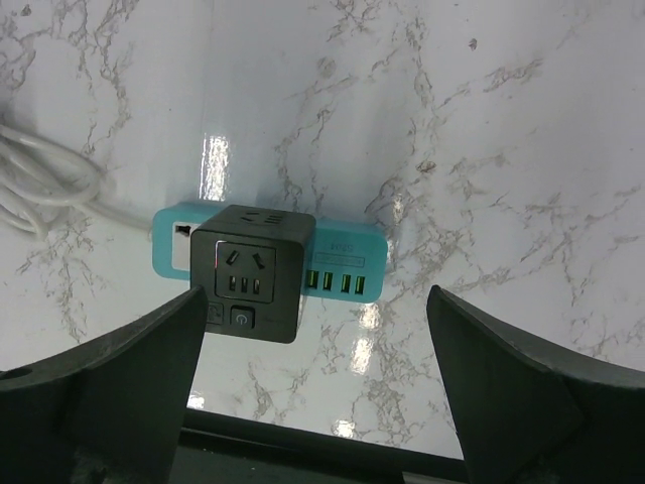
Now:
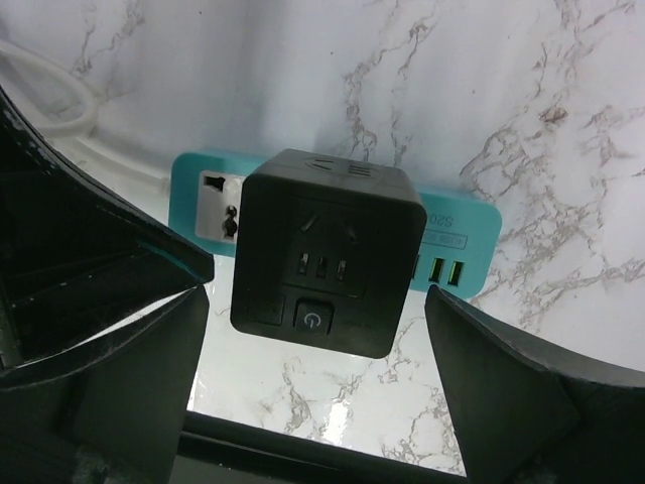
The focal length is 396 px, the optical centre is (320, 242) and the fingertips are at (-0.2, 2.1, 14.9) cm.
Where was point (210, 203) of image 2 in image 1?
[180, 244]
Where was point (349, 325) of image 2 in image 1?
[265, 321]
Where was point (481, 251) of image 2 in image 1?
[375, 268]
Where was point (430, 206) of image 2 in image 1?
[335, 238]
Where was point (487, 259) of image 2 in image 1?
[381, 273]
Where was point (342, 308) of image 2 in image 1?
[259, 310]
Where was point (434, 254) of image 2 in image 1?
[343, 272]
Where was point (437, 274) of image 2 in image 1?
[348, 286]
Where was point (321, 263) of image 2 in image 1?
[244, 282]
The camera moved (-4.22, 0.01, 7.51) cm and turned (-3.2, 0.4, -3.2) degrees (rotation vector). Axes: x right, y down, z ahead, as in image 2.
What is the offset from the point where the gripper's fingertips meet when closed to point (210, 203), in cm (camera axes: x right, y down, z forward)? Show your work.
Match in image 1: (180, 244)
Lens distortion: small
With the camera's turn undone = (180, 244) rotated by (3.2, -0.4, 3.2) degrees = (177, 214)
Shift in x = 177 - 210 = -33 px
Pixels from centre = 177 - 320 = -143 px
Depth = (focal length * move right - pixels from centre * move ahead) / shift = (396 * (-4.22) - (-143) * 7.51) / (-33) = (-1671.12 - (-1073.93)) / (-33) = -597.19 / (-33) = 18.1 cm
Right of the camera = (x - centre x) * depth / focal length = (210 - 320) * 18.1 / 396 = -5.0 cm
Down from the camera = (y - centre y) * depth / focal length = (203 - 242) * 18.1 / 396 = -1.8 cm
From the fingertips = (right, down, depth) - fingertips = (-5.0, -1.8, 18.1) - (-0.2, 2.1, 14.9) = (-4.8, -3.9, 3.2) cm
Between the fingers? no
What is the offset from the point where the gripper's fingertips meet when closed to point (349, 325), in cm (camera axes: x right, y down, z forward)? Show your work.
Match in image 1: (265, 321)
Lens distortion: small
With the camera's turn undone = (265, 321) rotated by (3.2, -0.4, 3.2) degrees = (259, 295)
Shift in x = 259 - 349 = -90 px
Pixels from centre = 259 - 320 = -61 px
Depth = (focal length * move right - pixels from centre * move ahead) / shift = (396 * (-4.22) - (-61) * 7.51) / (-90) = (-1671.12 - (-458.11)) / (-90) = -1213.01 / (-90) = 13.5 cm
Right of the camera = (x - centre x) * depth / focal length = (349 - 320) * 13.5 / 396 = 1.0 cm
Down from the camera = (y - centre y) * depth / focal length = (325 - 242) * 13.5 / 396 = 2.8 cm
From the fingertips = (right, down, depth) - fingertips = (1.0, 2.8, 13.5) - (-0.2, 2.1, 14.9) = (1.2, 0.7, -1.4) cm
Between the fingers? yes
